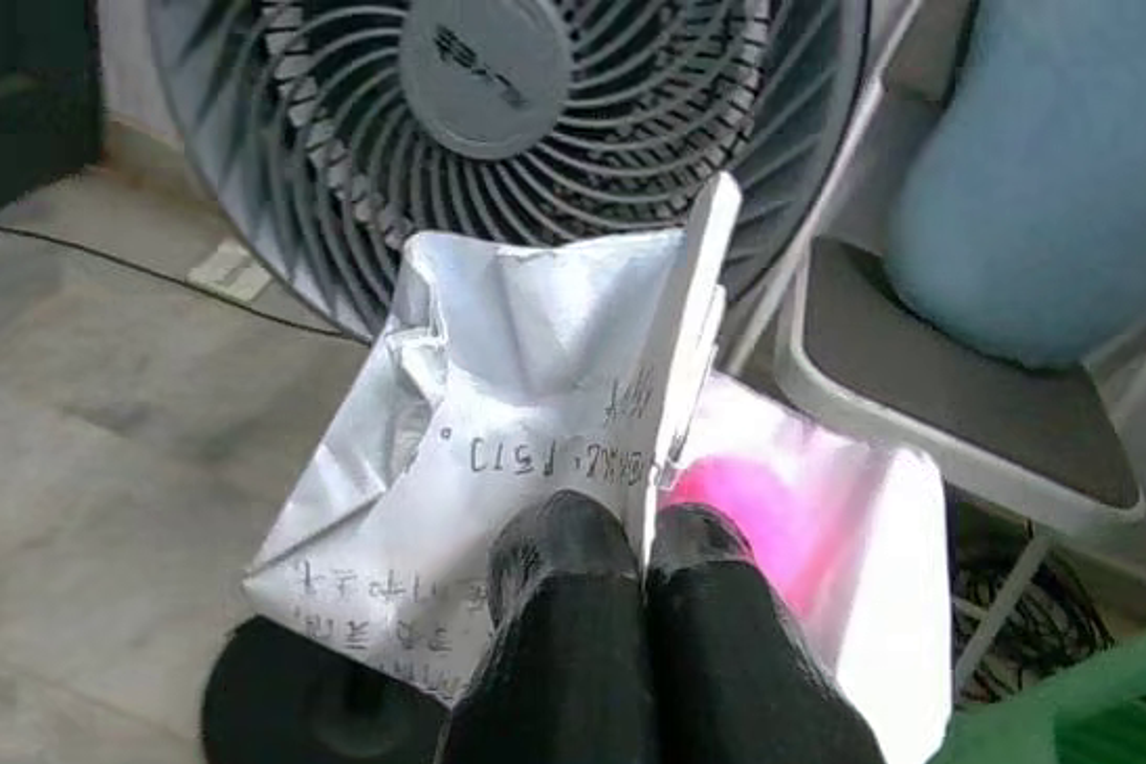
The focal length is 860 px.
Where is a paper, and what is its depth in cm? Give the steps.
Location: (533, 371)
Opposite edges: (393, 675), (604, 240)
Size in the image = √((604 − 393)² + (675 − 240)²) = 483 px
True size ≈ 7.5 cm
Distance from the camera = focal length × true size ÷ size in the image = 860 × 7.5 ÷ 483 = 13.4 cm
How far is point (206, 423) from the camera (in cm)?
102.9
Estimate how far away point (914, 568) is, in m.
0.117
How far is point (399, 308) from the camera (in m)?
0.132
